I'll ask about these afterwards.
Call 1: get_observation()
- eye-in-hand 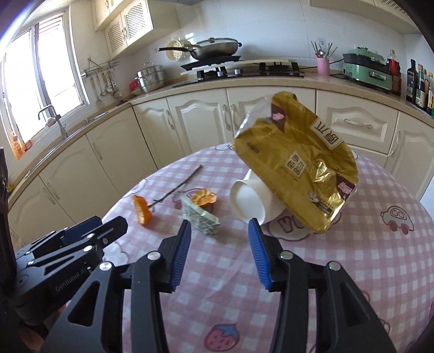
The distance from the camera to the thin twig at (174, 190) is 251 mm.
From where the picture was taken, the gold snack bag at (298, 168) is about 144 mm away.
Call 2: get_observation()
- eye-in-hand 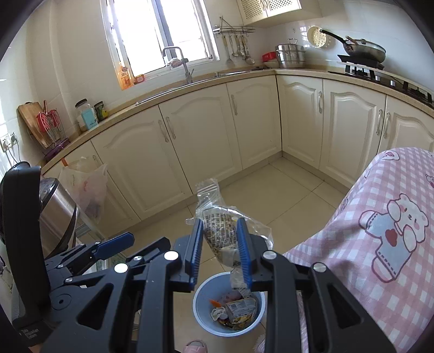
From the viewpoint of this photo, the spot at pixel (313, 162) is 1098 mm away.
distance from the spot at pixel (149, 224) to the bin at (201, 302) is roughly 782 mm
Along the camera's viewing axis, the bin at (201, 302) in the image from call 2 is 501 mm out.
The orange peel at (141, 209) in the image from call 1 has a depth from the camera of 197 mm.
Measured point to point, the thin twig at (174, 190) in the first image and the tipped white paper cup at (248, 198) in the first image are 130 mm apart.
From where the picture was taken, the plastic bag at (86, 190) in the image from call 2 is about 669 mm away.
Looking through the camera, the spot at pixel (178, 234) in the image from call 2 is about 1031 mm away.
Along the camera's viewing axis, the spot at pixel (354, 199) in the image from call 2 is 156 mm out.
